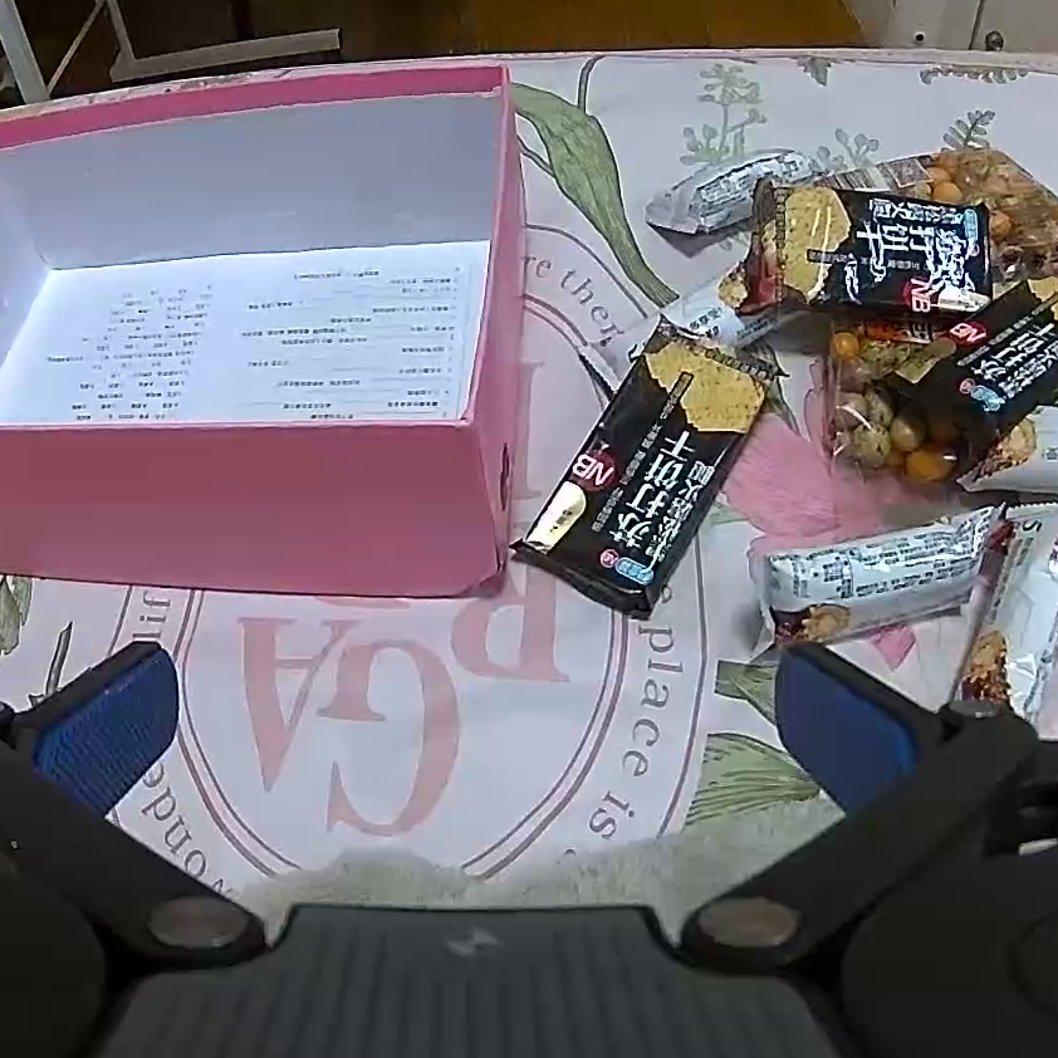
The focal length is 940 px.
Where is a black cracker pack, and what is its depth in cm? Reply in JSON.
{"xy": [631, 503], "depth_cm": 35.5}
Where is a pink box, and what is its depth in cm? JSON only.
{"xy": [10, 396], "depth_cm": 45.0}
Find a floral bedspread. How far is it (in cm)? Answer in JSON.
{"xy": [513, 724], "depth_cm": 32.8}
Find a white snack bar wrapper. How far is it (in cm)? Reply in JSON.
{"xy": [1022, 628], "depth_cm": 28.5}
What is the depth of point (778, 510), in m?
0.363
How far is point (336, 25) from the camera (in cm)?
146.8
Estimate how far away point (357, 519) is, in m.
0.316
